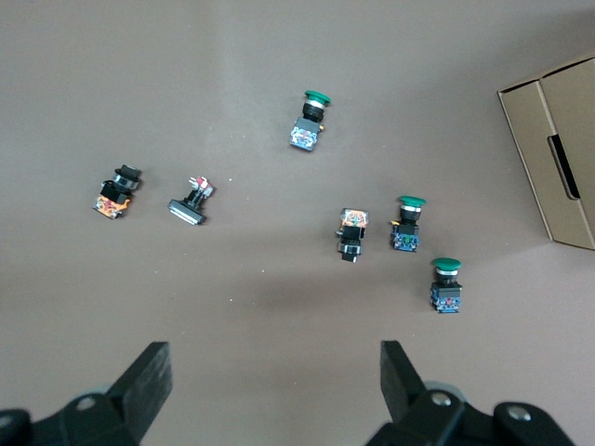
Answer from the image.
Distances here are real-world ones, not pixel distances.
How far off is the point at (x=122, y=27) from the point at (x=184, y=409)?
587 millimetres.
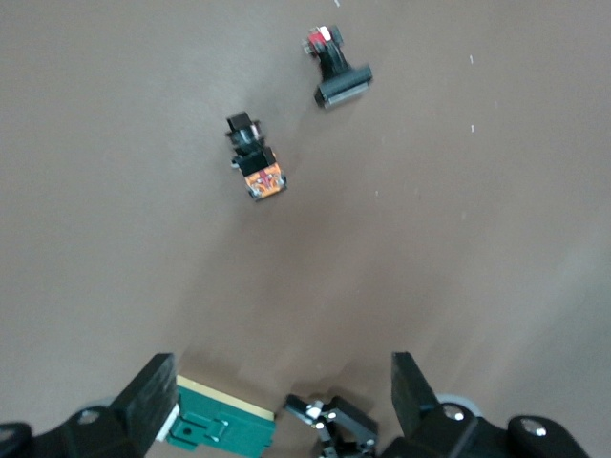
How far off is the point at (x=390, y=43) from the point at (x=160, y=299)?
339 millimetres.
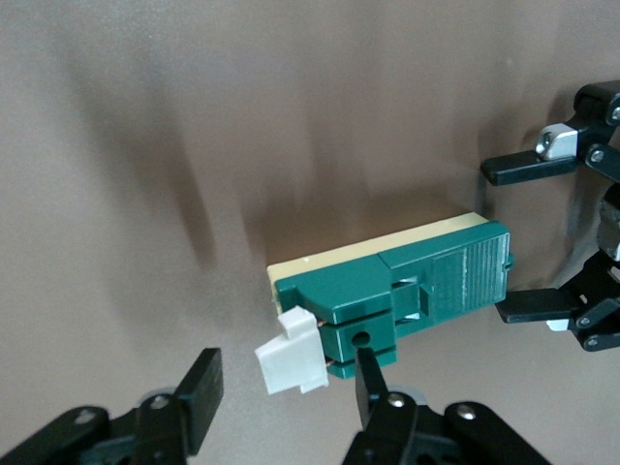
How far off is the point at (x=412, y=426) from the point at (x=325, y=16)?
152 millimetres.
